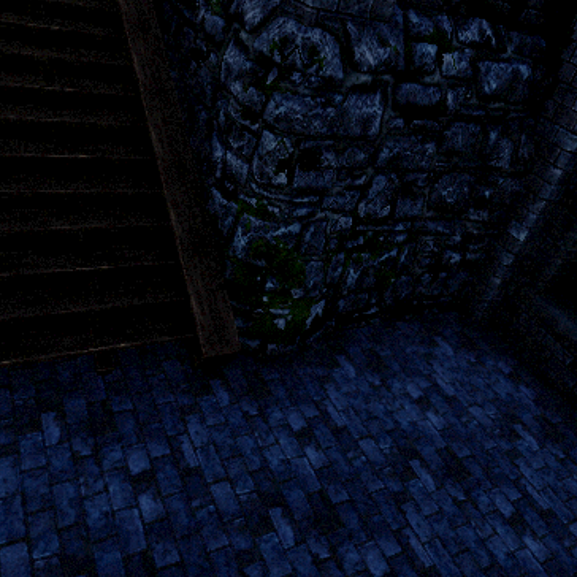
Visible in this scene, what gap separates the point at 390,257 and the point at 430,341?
1.31m

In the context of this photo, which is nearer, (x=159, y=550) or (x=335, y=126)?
(x=159, y=550)

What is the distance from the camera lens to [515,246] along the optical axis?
241 inches

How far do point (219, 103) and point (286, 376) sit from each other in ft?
9.24

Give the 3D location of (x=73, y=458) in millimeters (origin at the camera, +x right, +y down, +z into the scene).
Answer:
(-1737, 1403, 4140)

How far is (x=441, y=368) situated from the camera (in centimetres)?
596

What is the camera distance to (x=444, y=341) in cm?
641

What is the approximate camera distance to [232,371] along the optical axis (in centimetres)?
526

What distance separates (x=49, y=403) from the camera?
454 cm

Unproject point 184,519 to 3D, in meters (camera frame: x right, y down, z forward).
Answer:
(-0.80, 1.82, 3.89)

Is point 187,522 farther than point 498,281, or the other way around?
point 498,281

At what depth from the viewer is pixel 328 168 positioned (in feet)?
15.9

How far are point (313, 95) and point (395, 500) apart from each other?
3.58 meters

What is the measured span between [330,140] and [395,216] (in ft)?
4.30

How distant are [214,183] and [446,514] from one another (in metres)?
3.85

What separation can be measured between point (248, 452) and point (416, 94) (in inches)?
144

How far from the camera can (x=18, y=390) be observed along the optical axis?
15.0 feet

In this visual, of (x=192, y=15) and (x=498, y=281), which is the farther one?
(x=498, y=281)

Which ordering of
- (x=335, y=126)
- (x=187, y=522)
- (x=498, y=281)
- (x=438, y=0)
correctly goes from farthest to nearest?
(x=498, y=281), (x=438, y=0), (x=335, y=126), (x=187, y=522)

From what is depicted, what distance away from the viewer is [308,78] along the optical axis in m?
4.37

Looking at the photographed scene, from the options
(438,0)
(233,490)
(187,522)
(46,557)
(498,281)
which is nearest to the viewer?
(46,557)

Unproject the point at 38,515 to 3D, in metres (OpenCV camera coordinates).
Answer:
(-1.83, 1.69, 3.72)

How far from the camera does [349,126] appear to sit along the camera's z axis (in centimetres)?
466
